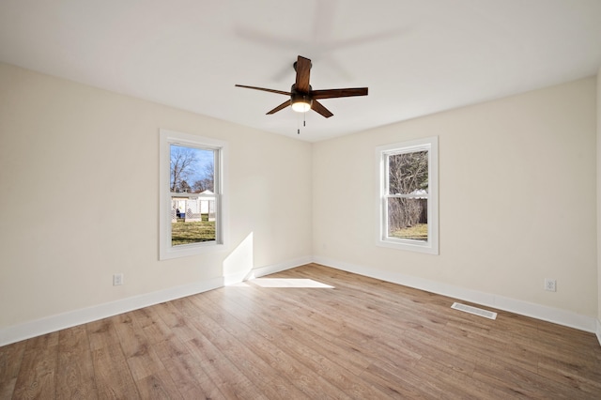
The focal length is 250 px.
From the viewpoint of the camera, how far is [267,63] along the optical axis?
2.35 meters

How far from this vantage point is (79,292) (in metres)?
2.69

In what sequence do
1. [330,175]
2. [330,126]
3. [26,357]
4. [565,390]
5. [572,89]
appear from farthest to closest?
[330,175]
[330,126]
[572,89]
[26,357]
[565,390]

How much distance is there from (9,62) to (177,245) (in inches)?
97.3

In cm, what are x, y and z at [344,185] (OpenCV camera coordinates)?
(83, -28, 482)

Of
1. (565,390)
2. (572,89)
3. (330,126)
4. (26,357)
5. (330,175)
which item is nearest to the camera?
(565,390)

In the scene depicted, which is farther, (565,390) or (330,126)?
(330,126)

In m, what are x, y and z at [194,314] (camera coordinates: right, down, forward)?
(-1.23, 1.33, 2.95)

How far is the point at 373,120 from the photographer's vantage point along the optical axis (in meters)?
3.93

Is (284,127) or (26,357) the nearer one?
(26,357)

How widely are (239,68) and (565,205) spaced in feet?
12.0

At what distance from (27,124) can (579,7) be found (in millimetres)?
4575

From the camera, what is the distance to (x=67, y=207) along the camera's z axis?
8.67ft

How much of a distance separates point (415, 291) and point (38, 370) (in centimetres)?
409

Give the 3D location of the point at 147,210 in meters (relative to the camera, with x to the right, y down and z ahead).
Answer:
(-1.93, 0.14, 3.19)

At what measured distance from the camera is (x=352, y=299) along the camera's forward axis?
11.2ft

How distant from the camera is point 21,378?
188 centimetres

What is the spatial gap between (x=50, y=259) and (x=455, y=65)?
4.39 m

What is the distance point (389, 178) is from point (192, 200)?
3.18 m

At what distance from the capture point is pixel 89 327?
8.64ft

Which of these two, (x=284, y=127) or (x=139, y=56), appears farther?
(x=284, y=127)

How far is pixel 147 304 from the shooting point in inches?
124

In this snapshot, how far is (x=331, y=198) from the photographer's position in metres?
5.05
